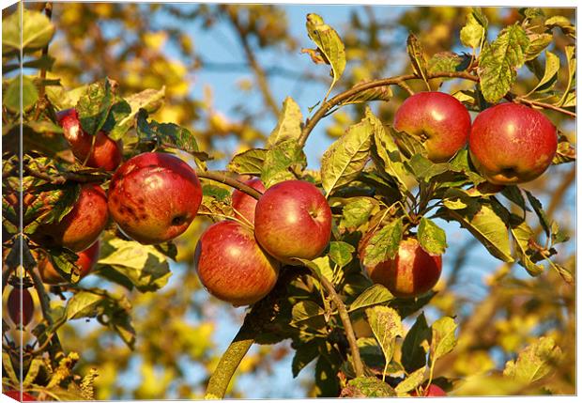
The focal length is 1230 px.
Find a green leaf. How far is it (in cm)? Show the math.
Pixel: (328, 45)
Edge pixels: (312, 13), (341, 75)
Apparent span = √((341 - 312)² + (75 - 13)²) = 68 px
Real span ≈ 5.8 cm
Distance from the camera = focal length × real span / apparent span = 1230 × 5.8 / 68 = 104.9 cm
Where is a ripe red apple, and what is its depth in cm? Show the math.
Pixel: (154, 197)
Edge pixels: (115, 221), (195, 173)
Apparent span = √((195 - 115)² + (221 - 173)²) = 93 px
Real span ≈ 7.1 cm
Distance from the camera = focal length × real span / apparent span = 1230 × 7.1 / 93 = 93.9 cm
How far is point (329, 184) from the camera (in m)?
0.983
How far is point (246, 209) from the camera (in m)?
0.985
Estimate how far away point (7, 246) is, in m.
0.965
